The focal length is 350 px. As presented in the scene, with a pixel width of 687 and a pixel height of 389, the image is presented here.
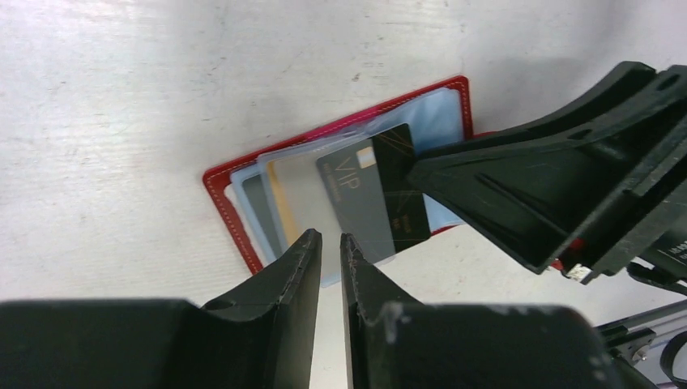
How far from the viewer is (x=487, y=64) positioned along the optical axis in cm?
20.8

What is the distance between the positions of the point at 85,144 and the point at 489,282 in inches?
12.12

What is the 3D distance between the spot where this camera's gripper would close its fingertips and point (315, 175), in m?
0.055

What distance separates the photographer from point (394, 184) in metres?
0.209

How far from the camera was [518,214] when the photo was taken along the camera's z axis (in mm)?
174

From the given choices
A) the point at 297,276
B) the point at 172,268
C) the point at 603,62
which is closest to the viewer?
the point at 297,276

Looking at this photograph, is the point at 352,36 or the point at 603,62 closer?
the point at 352,36

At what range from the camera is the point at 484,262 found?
0.969ft

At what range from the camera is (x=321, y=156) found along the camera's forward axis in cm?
19.1

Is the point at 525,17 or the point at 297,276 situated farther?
the point at 525,17

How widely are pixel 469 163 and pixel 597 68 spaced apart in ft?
0.480

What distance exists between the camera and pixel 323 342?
27.4 centimetres

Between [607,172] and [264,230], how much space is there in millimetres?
171

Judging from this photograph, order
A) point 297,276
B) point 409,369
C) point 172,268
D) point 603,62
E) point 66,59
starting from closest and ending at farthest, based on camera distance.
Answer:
point 409,369, point 297,276, point 66,59, point 172,268, point 603,62

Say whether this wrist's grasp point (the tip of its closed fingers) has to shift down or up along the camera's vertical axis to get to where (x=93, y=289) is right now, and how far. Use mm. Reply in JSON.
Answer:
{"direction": "down", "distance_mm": 33}

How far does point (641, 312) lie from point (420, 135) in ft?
1.526

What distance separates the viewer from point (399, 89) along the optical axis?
19.7 cm

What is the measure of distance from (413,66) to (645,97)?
10.4 centimetres

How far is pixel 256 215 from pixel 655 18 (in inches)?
11.55

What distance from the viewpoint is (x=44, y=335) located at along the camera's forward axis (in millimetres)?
31

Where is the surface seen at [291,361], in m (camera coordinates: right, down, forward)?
(-0.011, 0.035, 0.075)

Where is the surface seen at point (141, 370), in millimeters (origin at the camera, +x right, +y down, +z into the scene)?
(-17, 14, 29)

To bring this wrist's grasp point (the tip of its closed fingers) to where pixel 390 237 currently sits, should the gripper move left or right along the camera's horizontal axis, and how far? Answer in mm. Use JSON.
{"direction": "right", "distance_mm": 36}

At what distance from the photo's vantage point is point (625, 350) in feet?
1.554

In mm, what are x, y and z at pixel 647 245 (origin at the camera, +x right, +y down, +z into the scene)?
(132, 20, 149)

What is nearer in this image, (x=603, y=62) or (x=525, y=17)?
(x=525, y=17)

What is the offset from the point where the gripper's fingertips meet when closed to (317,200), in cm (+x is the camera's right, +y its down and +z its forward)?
(-0.9, -1.6, 5.1)
